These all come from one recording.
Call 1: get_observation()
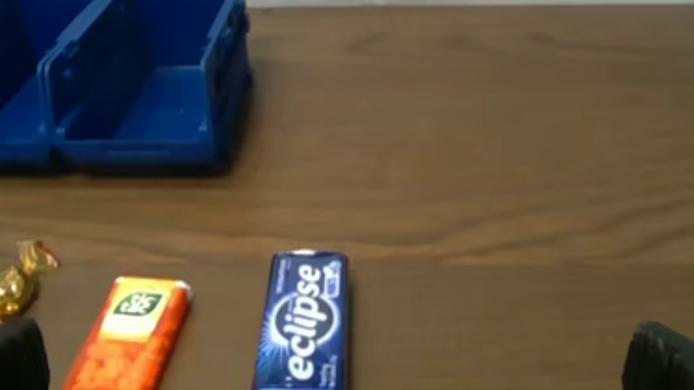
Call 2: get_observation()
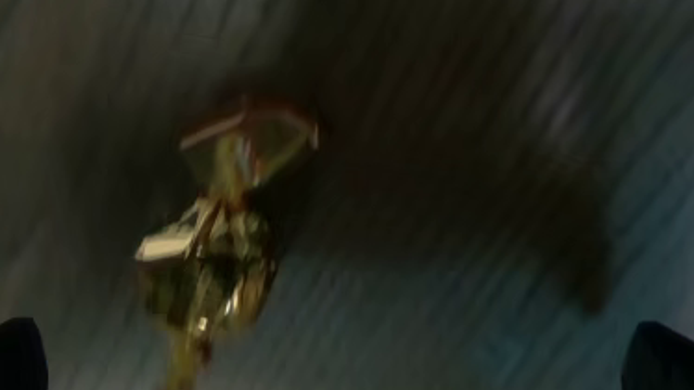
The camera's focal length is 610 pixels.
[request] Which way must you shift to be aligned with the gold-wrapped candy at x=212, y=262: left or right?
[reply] left
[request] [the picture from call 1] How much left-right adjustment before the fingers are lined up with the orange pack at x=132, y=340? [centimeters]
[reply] 9.8 cm to the left
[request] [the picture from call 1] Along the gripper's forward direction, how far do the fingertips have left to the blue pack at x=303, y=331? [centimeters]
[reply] 12.1 cm
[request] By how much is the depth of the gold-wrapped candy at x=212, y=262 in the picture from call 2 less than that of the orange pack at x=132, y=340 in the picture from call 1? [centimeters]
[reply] 17.6 cm
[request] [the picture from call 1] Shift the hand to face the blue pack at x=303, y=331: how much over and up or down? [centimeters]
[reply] 1.9 cm to the left, 12.8 cm down
